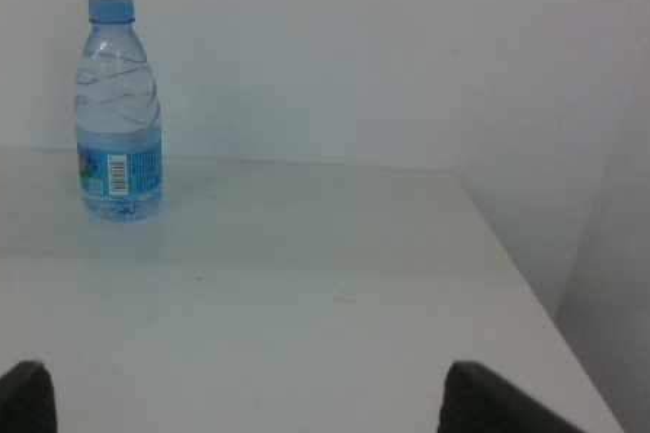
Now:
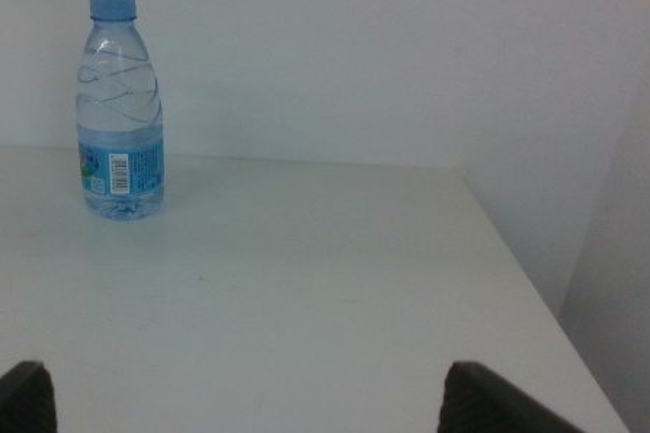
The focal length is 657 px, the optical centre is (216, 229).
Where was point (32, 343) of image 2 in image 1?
[31, 343]
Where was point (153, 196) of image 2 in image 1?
[151, 198]
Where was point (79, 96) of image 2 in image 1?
[77, 98]
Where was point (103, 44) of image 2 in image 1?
[102, 46]
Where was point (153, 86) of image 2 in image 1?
[151, 88]
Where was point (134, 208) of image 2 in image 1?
[132, 209]
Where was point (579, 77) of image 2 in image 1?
[575, 79]
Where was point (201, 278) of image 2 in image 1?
[199, 279]
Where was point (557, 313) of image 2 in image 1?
[554, 314]
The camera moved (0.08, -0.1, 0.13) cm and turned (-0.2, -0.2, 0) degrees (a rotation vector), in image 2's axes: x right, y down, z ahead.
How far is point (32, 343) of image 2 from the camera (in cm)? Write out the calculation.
In image 1: (31, 343)
Lens distortion: small
Corrected for the turn = (31, 343) rotated by (0.2, 0.2, 0) degrees = (34, 341)
Disparity in x = 34 - 32 = 2 px, too small to triangulate
Depth by eye ~ 38.6 cm
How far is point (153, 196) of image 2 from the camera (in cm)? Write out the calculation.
In image 1: (151, 198)
Lens distortion: small
Corrected for the turn = (151, 198) rotated by (0.2, 0.2, 0) degrees = (153, 196)
Disparity in x = 153 - 153 = 0 px, too small to triangulate
Depth by eye ~ 53.3 cm
